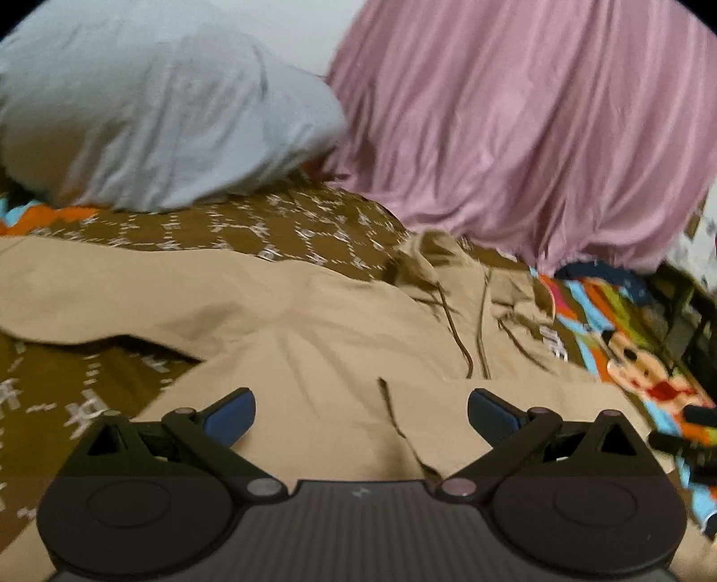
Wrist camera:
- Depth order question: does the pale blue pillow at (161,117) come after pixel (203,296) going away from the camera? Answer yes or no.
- Yes.
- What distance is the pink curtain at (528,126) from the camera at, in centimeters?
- 88.2 cm.
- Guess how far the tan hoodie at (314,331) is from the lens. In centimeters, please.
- 30.5 cm.
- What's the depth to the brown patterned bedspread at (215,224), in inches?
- 18.1 in.
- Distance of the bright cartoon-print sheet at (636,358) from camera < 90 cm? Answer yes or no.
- Yes.
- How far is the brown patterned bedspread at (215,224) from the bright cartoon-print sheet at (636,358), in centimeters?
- 91.1 cm.
